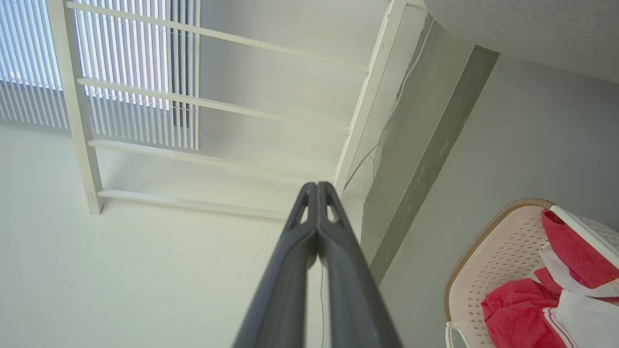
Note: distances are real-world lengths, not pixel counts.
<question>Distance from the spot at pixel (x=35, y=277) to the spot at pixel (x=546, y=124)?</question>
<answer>Approx. 1.494 m</answer>
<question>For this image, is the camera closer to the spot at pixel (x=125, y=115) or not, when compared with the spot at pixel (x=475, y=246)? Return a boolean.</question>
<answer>False</answer>
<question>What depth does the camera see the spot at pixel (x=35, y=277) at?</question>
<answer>Approx. 0.849 m</answer>
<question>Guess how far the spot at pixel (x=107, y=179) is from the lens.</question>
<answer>Approx. 0.948 m</answer>
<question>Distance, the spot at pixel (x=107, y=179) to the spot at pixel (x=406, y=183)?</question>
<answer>Approx. 1.058 m</answer>
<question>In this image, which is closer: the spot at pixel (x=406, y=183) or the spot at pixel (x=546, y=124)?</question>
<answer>The spot at pixel (x=546, y=124)</answer>
